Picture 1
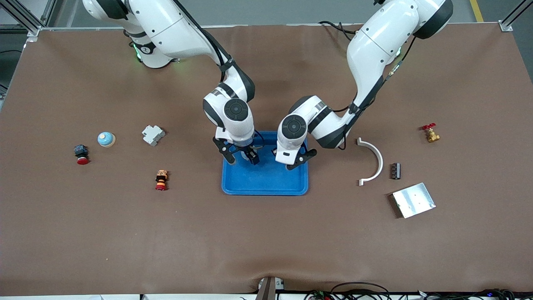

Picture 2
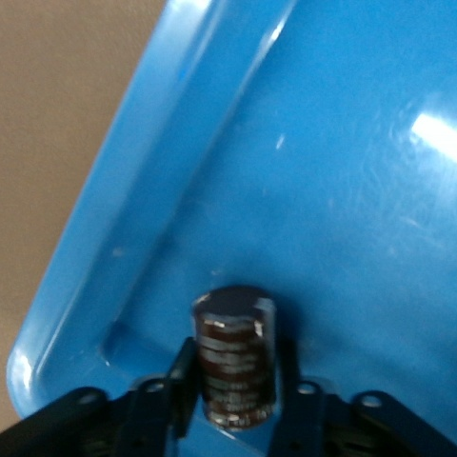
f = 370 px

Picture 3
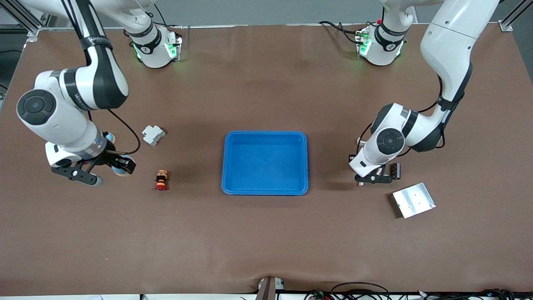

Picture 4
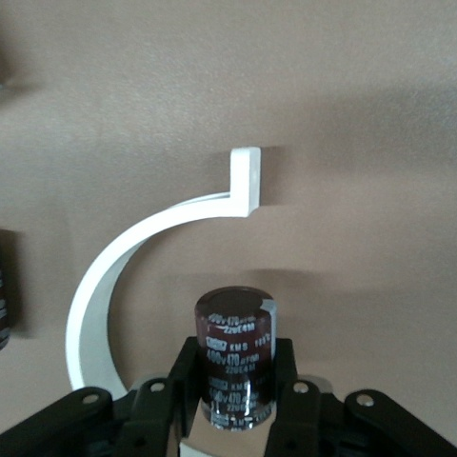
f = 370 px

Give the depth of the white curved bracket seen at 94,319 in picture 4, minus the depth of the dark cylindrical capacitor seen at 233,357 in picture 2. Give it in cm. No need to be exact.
4 centimeters

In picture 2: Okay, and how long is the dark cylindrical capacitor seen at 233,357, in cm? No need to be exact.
5 centimeters

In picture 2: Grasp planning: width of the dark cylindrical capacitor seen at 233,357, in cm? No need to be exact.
3 centimeters

